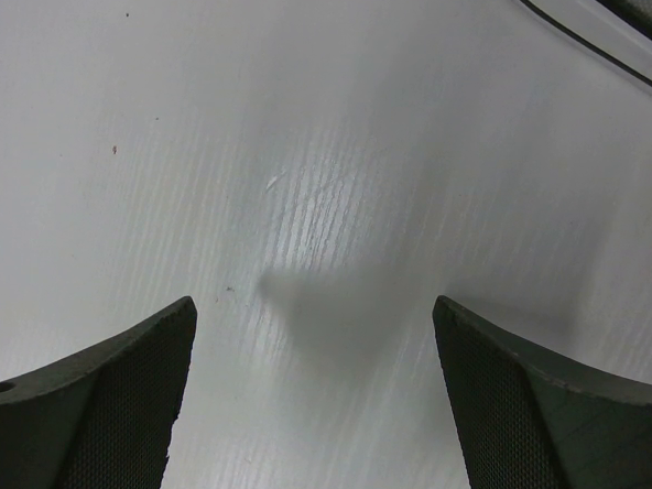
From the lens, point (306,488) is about 173 mm away.
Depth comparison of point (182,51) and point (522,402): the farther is point (182,51).
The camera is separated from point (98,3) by 188 mm.
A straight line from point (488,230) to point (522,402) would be 71 mm long.
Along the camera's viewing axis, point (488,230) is 145 mm out.
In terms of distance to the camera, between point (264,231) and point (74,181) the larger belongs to point (74,181).
